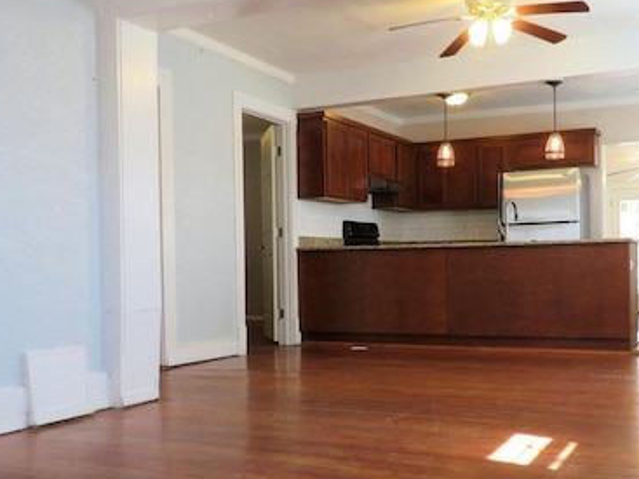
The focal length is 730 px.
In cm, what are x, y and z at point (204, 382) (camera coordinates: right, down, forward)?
(-73, 91, 464)

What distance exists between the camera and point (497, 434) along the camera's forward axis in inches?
115

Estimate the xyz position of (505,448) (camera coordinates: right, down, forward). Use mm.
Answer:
(707, 793, 2671)

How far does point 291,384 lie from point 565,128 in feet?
18.1

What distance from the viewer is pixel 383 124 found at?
902 cm

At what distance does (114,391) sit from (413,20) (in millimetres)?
3381

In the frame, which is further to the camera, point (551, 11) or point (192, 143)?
point (192, 143)

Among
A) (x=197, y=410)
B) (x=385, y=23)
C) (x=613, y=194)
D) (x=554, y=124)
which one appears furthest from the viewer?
(x=613, y=194)

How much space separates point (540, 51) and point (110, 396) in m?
4.29

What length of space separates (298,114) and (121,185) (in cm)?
349

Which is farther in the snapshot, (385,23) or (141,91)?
(385,23)

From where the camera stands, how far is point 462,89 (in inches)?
250

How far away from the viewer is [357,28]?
5.64m

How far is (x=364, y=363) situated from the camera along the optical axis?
18.0ft

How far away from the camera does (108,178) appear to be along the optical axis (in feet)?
13.0

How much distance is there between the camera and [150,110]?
164 inches

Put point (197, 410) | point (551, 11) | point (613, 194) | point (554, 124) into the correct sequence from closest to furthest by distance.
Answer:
1. point (197, 410)
2. point (551, 11)
3. point (554, 124)
4. point (613, 194)

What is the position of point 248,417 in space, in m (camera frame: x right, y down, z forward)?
(-0.34, 0.85, 3.44)

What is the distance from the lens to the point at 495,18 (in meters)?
4.68

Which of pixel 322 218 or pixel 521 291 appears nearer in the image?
pixel 521 291

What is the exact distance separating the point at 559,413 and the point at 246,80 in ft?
13.9

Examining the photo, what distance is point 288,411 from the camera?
140 inches

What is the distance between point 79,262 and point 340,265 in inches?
137
